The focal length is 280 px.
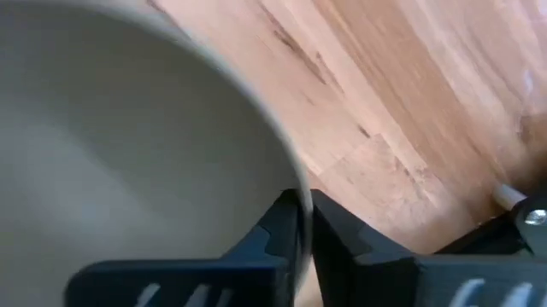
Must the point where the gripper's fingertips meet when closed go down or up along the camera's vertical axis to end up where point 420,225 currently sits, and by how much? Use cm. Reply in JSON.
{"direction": "down", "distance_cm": 2.9}

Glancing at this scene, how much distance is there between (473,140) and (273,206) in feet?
0.454

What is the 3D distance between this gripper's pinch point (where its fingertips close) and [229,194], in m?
0.044

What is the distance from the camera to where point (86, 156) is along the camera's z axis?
0.146 metres

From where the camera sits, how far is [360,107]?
152mm

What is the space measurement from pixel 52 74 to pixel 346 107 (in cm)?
14.1

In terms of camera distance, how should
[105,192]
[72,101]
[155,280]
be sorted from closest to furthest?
[155,280], [72,101], [105,192]

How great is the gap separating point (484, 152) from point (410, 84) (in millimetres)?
65

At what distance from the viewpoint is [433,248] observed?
19.1cm

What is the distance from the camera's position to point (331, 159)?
0.164 m

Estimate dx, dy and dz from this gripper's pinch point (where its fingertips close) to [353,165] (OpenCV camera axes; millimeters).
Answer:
(34, -12, 56)

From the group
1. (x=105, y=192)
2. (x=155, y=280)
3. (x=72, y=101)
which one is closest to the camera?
(x=155, y=280)

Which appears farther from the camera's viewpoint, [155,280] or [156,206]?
[156,206]

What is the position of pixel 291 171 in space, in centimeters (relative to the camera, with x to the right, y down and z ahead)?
(0.5, 0.8, 11.5)

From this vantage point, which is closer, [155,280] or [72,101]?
[155,280]

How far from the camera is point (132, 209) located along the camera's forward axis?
0.152 m

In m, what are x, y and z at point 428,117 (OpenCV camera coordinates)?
(0.084, -0.020, 0.155)

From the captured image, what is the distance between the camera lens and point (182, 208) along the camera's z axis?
0.146 meters

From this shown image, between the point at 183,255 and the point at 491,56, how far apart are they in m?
0.193

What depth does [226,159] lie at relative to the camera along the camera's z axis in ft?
0.430

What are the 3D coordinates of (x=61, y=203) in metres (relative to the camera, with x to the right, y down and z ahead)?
(-0.121, 0.028, 0.153)

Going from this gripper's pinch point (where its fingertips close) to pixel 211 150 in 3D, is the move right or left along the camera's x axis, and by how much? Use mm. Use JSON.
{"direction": "left", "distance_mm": 42}

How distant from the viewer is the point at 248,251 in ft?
0.204

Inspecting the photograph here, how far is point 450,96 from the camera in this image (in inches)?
5.95

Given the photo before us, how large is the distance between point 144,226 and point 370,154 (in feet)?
0.441

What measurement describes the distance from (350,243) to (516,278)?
0.032 meters
